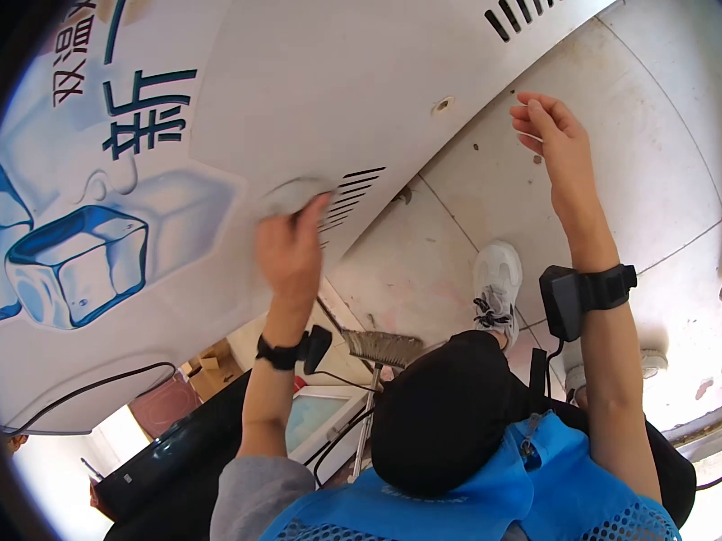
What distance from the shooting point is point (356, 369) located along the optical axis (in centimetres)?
103.6

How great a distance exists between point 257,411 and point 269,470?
0.13 meters

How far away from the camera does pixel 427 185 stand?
0.55 m

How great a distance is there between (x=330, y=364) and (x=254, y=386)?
0.84m

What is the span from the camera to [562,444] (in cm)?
15.1

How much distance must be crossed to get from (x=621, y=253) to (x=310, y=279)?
1.608 feet

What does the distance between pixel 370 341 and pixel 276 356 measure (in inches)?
21.76

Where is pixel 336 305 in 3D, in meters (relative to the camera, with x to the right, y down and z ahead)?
(-0.085, 0.117, 0.940)

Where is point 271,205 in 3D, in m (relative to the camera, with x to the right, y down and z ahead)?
(-0.086, -0.062, 0.249)

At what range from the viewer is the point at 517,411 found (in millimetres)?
339

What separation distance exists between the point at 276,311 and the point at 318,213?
12.9cm

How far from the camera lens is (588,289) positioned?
7.30 inches

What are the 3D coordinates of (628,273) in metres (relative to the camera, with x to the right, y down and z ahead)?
(0.234, 0.000, 0.160)

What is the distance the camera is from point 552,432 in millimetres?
160

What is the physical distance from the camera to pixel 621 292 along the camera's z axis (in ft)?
0.53

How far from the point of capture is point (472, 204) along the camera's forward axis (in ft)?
1.60

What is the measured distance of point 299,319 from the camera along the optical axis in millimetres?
324
